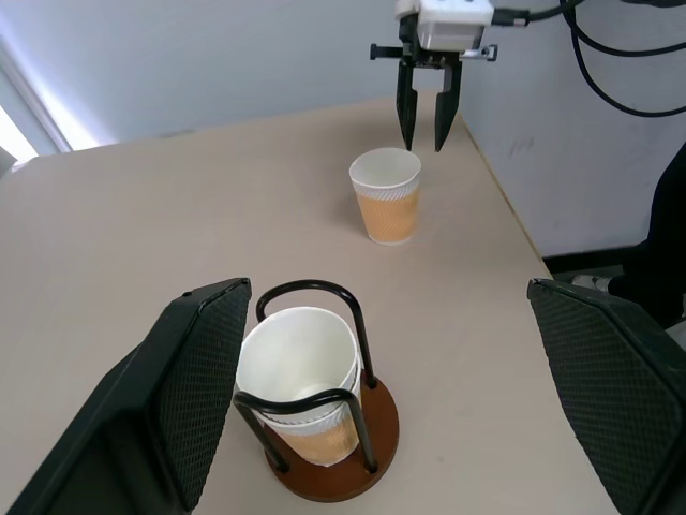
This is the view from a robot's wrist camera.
- Determine the distance from point (411, 497) to point (98, 113).
A: 0.88 meters
B: 0.61 meters
- A
- 0.2 meters: is point (267, 481) farther than that from the camera?
A: Yes
B: No
- A
- How far is point (411, 497) from where the picture was taken?
A: 0.14 meters
B: 0.07 meters
C: 0.27 meters
D: 0.04 meters
- C
- Which is closest to the camera between point (367, 188) and point (463, 27)?
A: point (367, 188)
B: point (463, 27)
- B
- Please report the distance between the lens and point (667, 374).
A: 0.06 meters
B: 0.04 meters
- A
